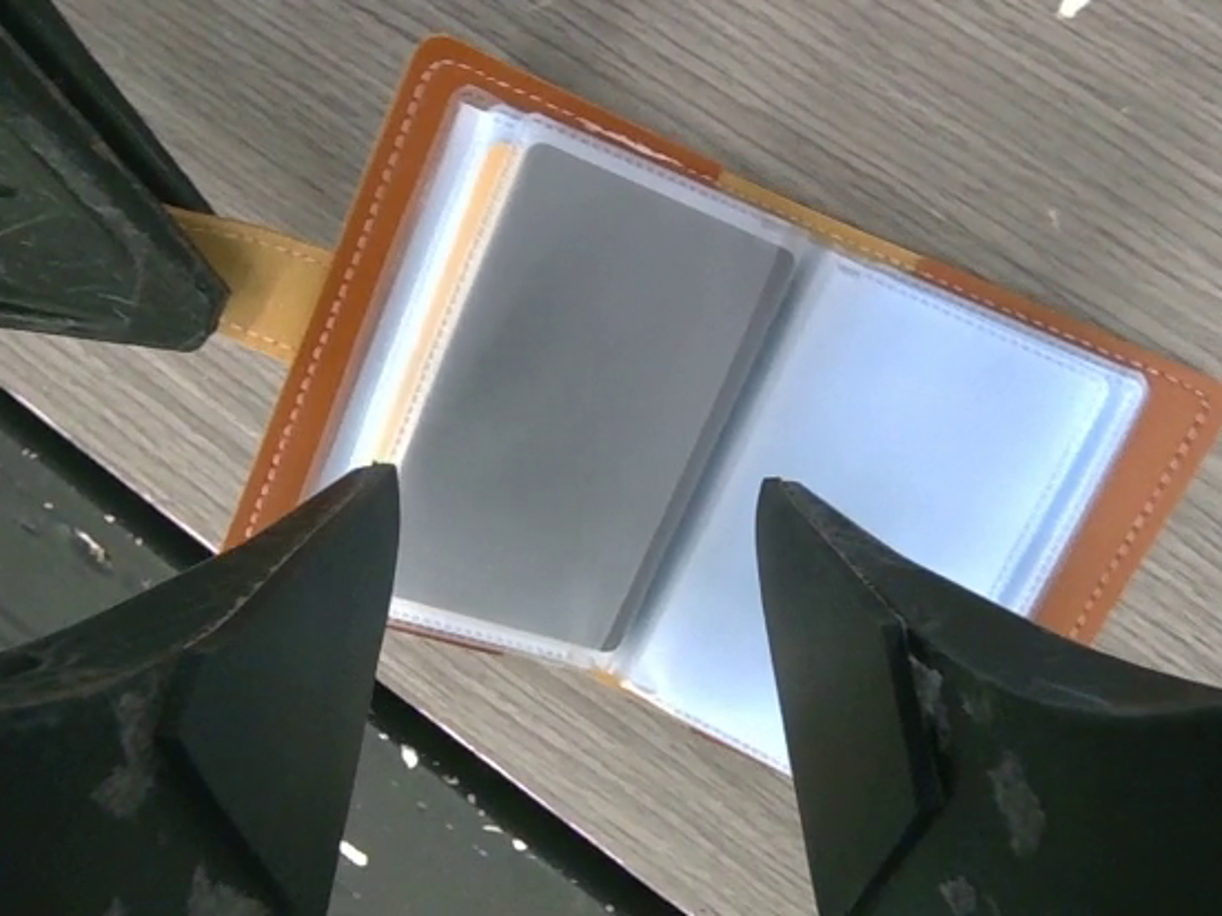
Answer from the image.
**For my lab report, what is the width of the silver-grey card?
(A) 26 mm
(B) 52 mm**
B

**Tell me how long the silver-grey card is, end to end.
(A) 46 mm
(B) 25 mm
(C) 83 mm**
C

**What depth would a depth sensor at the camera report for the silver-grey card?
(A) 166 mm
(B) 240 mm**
A

